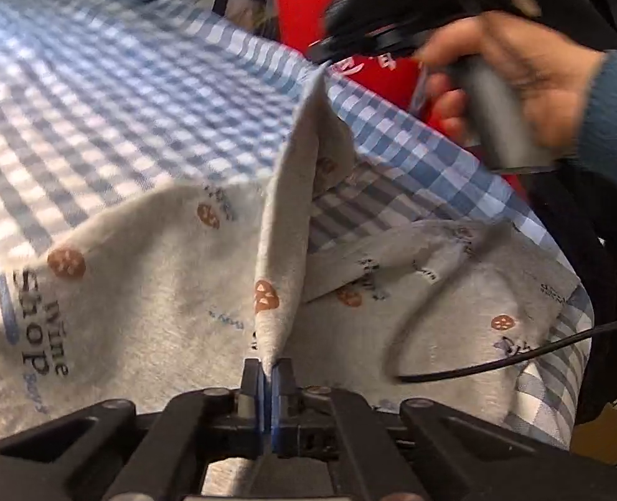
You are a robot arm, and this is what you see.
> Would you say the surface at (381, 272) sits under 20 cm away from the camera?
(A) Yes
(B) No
B
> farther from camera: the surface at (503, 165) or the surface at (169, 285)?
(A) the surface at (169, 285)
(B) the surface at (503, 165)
B
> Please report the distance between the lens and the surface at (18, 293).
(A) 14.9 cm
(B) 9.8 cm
A
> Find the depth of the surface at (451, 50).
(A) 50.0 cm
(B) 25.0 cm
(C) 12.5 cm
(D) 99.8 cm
B
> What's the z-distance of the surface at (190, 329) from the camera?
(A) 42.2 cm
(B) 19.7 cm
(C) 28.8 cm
B
